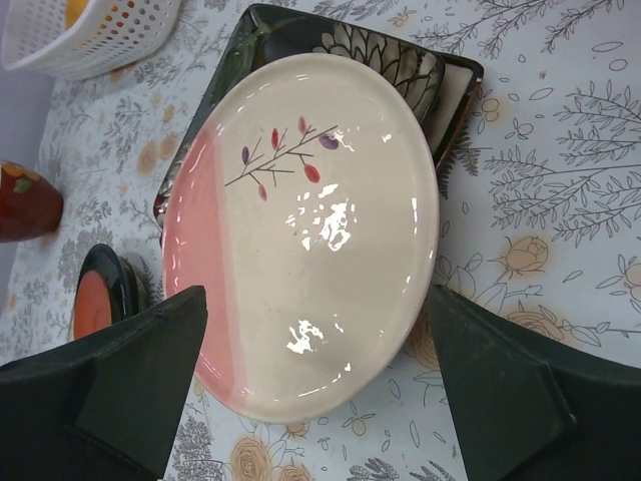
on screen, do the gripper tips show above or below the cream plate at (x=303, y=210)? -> below
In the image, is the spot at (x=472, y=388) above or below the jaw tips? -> below
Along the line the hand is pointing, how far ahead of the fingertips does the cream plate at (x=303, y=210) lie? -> 2.9 inches
